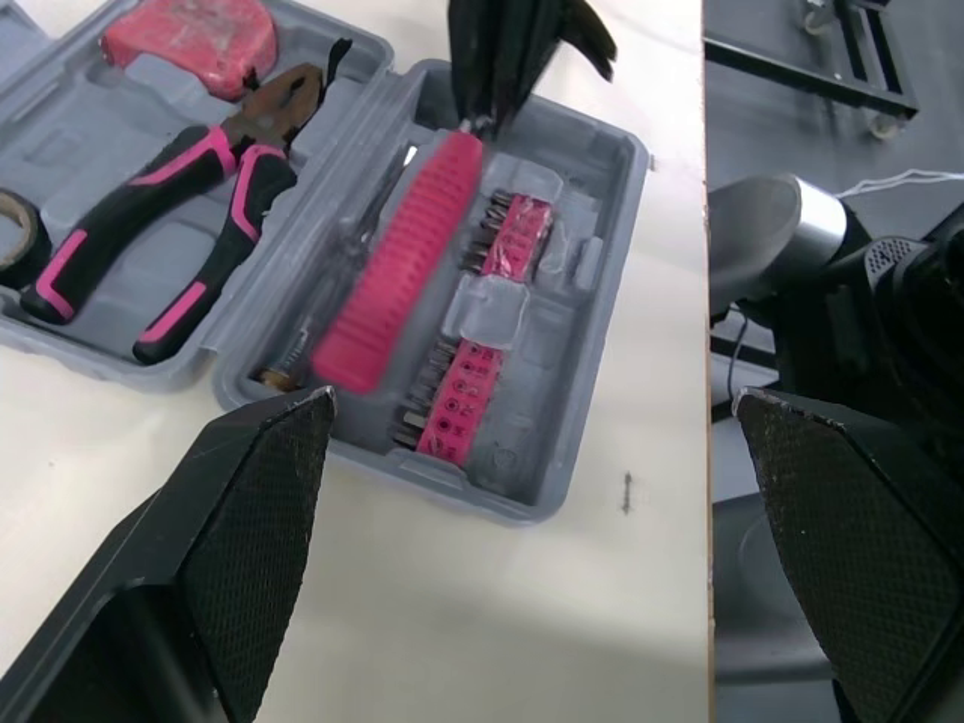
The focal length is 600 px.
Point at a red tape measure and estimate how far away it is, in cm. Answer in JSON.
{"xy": [189, 32], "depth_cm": 25.0}
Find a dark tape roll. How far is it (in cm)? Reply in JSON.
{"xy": [17, 234], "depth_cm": 20.2}
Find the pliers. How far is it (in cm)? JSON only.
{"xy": [169, 192], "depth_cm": 21.6}
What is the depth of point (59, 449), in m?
0.182
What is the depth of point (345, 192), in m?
0.228
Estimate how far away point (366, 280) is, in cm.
20.4
